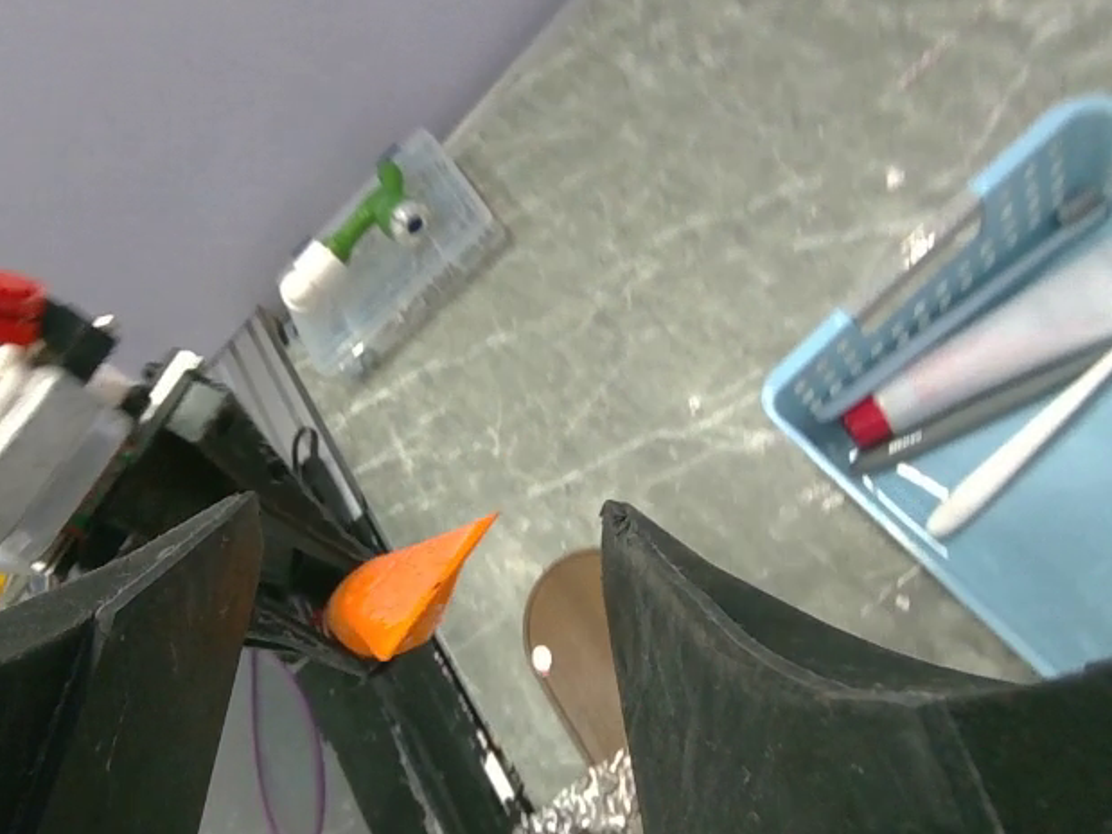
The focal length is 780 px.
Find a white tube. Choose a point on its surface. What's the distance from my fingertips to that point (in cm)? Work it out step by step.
Where the fingertips would meet: pixel (425, 511), depth ≈ 14.9 cm
White tube: pixel (1089, 301), depth ≈ 39.7 cm
Ahead = object depth − fingertip depth = 39.7 − 14.9 = 24.8 cm
Right of the fingertips ≈ 33.2 cm
Down from the fingertips ≈ -7.6 cm
Distance = √(ahead² + right² + down²) = √(24.8² + 33.2² + (-7.6)²) = 42.1 cm
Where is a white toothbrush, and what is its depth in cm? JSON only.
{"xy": [1005, 462], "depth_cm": 40.2}
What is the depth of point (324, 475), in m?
0.696
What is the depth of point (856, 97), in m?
0.514
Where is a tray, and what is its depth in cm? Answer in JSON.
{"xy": [1073, 565], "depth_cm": 37.9}
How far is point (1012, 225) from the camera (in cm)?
40.7
